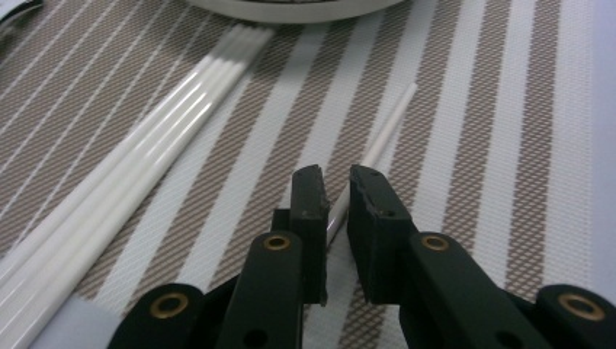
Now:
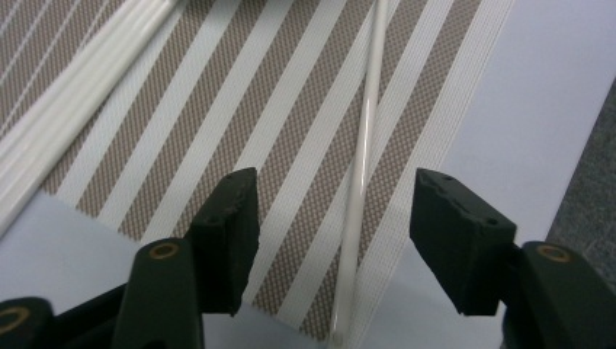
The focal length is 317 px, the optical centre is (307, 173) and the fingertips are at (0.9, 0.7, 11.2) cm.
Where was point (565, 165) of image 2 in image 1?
out of view
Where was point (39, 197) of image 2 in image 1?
[73, 303]
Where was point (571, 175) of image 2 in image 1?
out of view
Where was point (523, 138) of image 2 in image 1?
out of view
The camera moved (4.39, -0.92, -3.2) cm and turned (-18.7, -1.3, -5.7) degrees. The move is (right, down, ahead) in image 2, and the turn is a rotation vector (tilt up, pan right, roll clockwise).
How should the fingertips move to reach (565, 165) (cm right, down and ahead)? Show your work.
Match in image 1: out of view, so can't triangulate
Estimated depth ≈ 14.0 cm
Right of the camera ≈ 11.6 cm
Down from the camera ≈ -0.4 cm
From the fingertips = (right, down, depth) - fingertips = (11.6, -0.4, 14.0) - (0.9, 0.7, 11.2) = (10.7, -1.1, 2.8) cm
Between the fingers? no
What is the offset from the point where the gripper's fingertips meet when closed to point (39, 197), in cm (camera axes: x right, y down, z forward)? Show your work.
Match in image 1: (73, 303)
Lens distortion: small
Corrected for the turn = (73, 303) rotated by (18.7, 1.3, 5.7) degrees = (92, 171)
Shift in x = 92 - 39 = 53 px
Pixels from centre = 92 - 307 = -215 px
Depth = (focal length * move right - pixels from centre * move ahead) / shift = (317 * 4.39 - (-215) * (-3.2)) / 53 = (1391.63 - 688) / 53 = 703.63 / 53 = 13.3 cm
Right of the camera = (x - centre x) * depth / focal length = (39 - 307) * 13.3 / 317 = -11.2 cm
Down from the camera = (y - centre y) * depth / focal length = (197 - 173) * 13.3 / 317 = 1.0 cm
From the fingertips = (right, down, depth) - fingertips = (-11.2, 1.0, 13.3) - (0.9, 0.7, 11.2) = (-12.1, 0.3, 2.1) cm
Between the fingers? no
